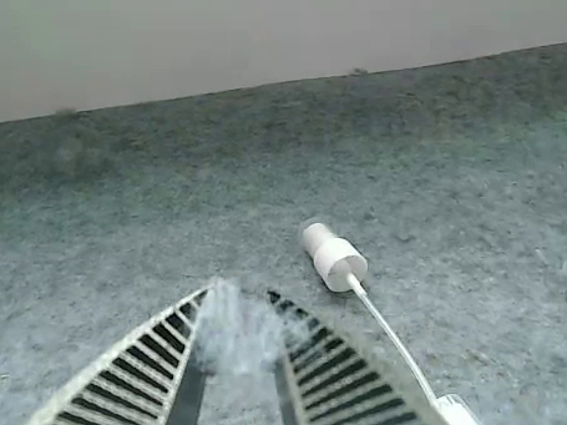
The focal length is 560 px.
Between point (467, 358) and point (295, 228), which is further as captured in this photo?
point (295, 228)

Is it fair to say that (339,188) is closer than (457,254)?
No

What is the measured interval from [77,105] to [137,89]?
50 mm

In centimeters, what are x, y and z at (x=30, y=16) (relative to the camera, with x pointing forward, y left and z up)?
(39.9, 18.4, 14.2)

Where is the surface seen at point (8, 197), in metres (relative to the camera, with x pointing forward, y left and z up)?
(0.354, 0.178, 0.010)

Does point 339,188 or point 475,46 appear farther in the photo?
point 475,46

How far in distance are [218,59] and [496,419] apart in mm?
333

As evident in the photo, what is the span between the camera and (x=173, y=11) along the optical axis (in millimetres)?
423

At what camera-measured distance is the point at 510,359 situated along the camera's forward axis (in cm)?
25.6

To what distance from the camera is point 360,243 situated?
318 millimetres

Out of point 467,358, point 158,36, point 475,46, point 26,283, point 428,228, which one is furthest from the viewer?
point 475,46

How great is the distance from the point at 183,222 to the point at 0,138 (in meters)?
0.183

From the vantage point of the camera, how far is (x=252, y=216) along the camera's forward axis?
1.108 ft

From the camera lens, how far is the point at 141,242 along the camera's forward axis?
31.9 cm

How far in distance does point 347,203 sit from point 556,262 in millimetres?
116

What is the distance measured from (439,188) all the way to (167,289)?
18.0 cm

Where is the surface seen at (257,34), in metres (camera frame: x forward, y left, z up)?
(0.450, 0.021, 0.143)

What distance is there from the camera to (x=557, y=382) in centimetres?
24.7

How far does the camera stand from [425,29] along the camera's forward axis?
0.487 m

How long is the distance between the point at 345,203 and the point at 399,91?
0.156m

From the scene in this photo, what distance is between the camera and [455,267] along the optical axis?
11.90 inches

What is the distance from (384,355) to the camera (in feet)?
0.844

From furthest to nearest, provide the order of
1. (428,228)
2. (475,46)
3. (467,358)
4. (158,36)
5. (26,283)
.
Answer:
(475,46)
(158,36)
(428,228)
(26,283)
(467,358)
